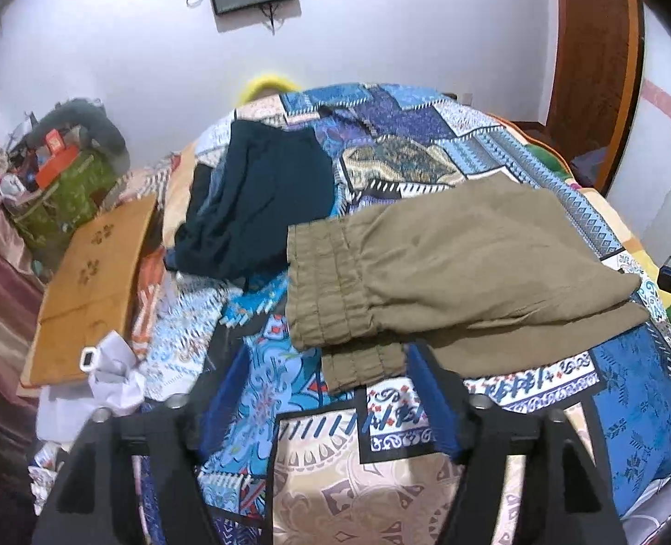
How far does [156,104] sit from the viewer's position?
1.08 meters

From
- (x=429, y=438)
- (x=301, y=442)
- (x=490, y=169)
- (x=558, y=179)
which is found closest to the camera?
(x=429, y=438)

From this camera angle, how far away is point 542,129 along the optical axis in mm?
1698

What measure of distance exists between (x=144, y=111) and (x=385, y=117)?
1320 millimetres

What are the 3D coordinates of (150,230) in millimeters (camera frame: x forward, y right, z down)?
(569, -441, -101)

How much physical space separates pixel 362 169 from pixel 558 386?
391mm

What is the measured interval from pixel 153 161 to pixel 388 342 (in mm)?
1721

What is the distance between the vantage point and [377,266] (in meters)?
0.20

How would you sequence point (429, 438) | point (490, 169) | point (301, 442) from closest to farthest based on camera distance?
1. point (429, 438)
2. point (301, 442)
3. point (490, 169)

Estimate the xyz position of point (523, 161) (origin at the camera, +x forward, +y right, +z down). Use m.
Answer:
(0.445, 0.377, -0.220)

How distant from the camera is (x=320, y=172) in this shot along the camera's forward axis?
457 mm

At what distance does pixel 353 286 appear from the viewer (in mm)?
184

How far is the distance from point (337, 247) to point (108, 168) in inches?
66.81

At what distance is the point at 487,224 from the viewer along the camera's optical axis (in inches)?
8.16

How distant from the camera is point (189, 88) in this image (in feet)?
3.59

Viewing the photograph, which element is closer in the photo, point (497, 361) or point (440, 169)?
point (497, 361)

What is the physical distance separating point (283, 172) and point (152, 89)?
127.5cm

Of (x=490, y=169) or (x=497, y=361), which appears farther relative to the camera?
(x=490, y=169)

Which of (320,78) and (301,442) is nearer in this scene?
(301,442)

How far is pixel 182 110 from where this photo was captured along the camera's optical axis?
1.17 metres

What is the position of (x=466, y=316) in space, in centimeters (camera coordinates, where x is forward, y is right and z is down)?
(15.3, 7.7, 2.6)

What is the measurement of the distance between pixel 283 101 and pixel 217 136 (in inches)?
8.25

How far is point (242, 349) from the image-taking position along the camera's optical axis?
10.5 centimetres
